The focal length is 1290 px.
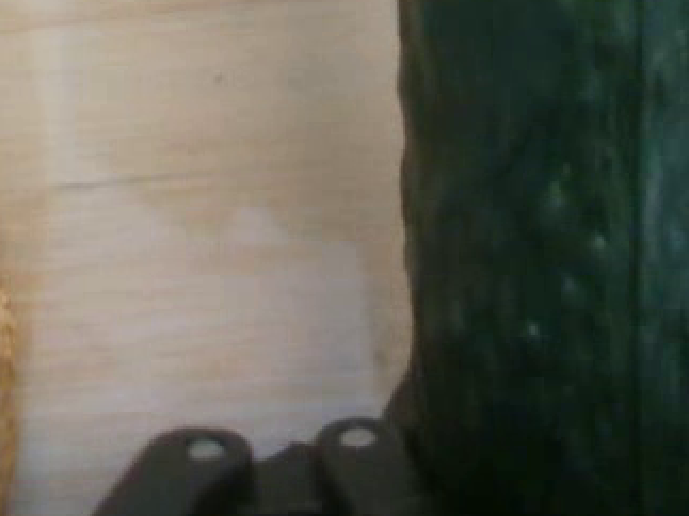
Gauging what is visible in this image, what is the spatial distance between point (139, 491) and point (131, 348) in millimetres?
118

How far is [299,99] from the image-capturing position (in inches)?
9.61

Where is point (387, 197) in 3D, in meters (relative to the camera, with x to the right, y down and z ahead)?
(0.008, -0.011, 0.243)

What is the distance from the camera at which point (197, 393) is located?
0.246 metres

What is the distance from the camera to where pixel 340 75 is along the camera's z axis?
0.799 feet

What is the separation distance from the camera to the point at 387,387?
24.2 cm

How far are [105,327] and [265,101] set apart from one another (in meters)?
0.053

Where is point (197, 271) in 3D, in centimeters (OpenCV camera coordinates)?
(-2.8, 0.3, 24.6)

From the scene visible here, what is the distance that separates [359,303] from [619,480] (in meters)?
0.123

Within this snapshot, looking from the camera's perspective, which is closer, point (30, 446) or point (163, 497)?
point (163, 497)

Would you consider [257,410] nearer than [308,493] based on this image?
No

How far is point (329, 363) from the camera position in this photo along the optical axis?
0.243m

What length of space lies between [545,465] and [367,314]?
12.2 cm

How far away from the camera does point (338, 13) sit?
0.244 metres

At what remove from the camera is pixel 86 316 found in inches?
9.78

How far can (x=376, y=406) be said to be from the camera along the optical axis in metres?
0.243

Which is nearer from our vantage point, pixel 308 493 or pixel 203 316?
pixel 308 493

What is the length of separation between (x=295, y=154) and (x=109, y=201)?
37 millimetres

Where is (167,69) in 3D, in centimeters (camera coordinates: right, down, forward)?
(-3.4, -3.7, 24.7)

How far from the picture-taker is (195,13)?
247mm

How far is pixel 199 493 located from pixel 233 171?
0.121 metres
